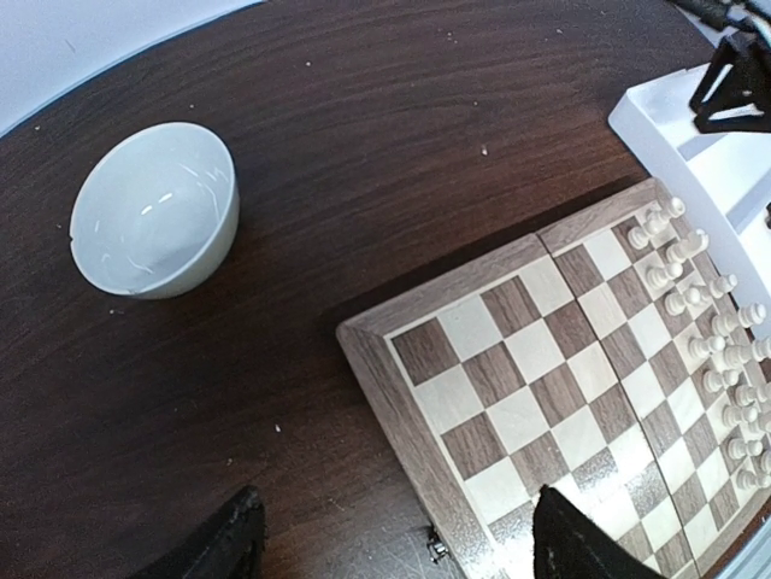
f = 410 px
(1) how much left or right till im lined up with the white bowl at [153, 222]
Solution: left 17.4 centimetres
(2) Suppose you drive the end effector forward by 10 centimetres. Would you still come up short of the pale cream chessmen at [694, 241]? (yes/no)
Solution: yes
(3) Which horizontal and vertical shift centers the end effector on the pale cream chessmen at [694, 241]?
Solution: right 20.6 centimetres and up 3.0 centimetres
(4) Lateral offset, tool tip to the board at [536, 367]?
Solution: right 8.1 centimetres
(5) How much further along its pointing direction must the tool tip go to reach the level of the board at [536, 367]?
Solution: 13.1 centimetres
